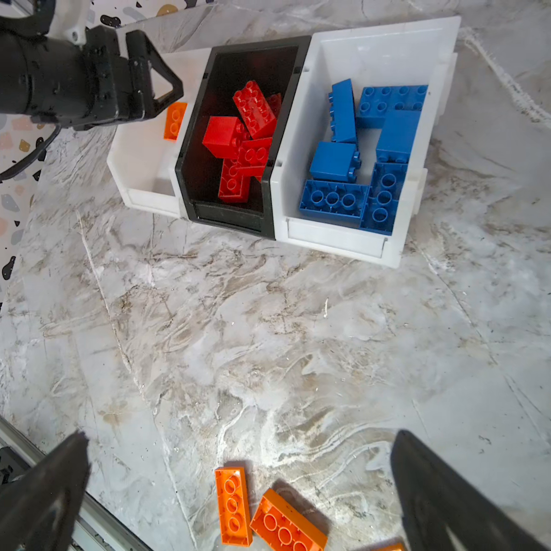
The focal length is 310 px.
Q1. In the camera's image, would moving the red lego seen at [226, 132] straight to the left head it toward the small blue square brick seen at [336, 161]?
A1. No.

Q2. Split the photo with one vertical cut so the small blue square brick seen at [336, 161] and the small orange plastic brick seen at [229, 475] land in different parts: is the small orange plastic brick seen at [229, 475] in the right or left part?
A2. Left.

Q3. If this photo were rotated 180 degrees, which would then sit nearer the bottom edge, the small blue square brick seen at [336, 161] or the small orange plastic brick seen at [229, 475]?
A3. The small blue square brick.

